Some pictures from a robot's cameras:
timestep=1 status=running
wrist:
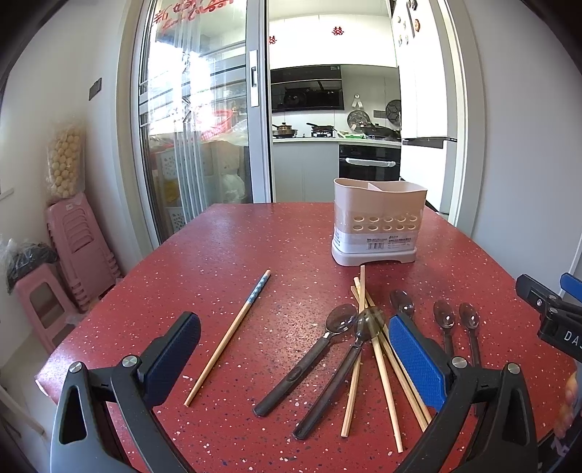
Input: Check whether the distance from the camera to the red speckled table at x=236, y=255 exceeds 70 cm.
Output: no
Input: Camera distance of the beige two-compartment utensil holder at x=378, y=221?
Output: about 32.8 cm
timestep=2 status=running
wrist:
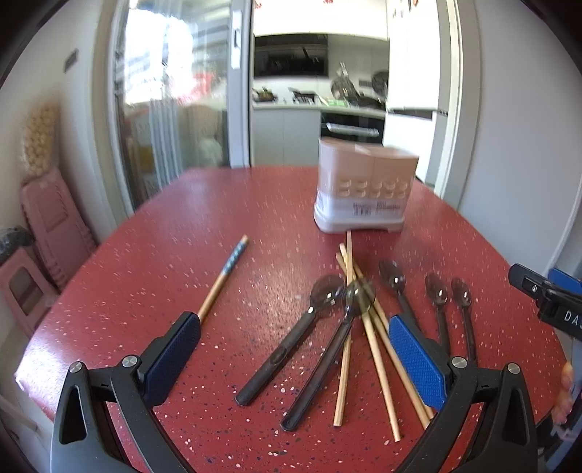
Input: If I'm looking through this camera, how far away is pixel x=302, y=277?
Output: about 26.2 cm
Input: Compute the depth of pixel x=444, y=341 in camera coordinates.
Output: about 17.7 cm
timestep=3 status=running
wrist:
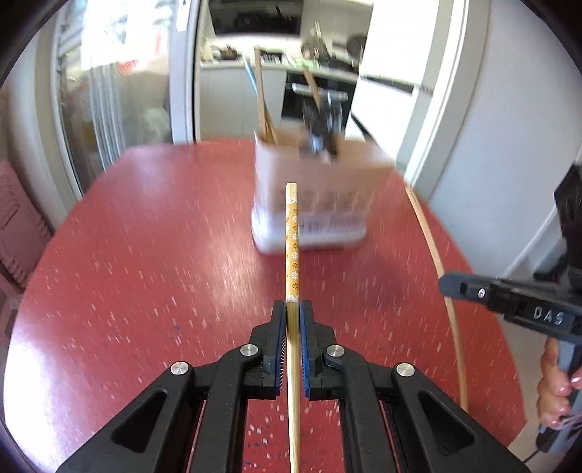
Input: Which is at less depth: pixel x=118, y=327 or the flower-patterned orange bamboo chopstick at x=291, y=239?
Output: the flower-patterned orange bamboo chopstick at x=291, y=239
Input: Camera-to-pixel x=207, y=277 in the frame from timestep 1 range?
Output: about 34.8 cm
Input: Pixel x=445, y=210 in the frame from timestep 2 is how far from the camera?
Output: about 44.6 cm
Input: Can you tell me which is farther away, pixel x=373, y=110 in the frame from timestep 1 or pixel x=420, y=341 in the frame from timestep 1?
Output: pixel x=373, y=110 in the frame from timestep 1
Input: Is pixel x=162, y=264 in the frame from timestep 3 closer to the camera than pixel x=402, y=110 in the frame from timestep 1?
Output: yes
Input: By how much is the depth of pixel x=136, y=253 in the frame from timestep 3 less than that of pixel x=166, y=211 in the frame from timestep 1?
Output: 74.6 cm
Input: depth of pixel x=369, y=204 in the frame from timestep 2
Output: about 32.1 cm
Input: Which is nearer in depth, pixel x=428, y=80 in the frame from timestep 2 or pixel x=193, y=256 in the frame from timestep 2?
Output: pixel x=193, y=256 in the frame from timestep 2
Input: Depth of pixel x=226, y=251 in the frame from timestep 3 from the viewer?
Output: about 28.0 cm
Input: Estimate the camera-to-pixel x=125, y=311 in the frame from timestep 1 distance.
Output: about 26.1 cm
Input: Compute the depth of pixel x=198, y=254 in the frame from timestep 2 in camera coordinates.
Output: about 29.3 cm
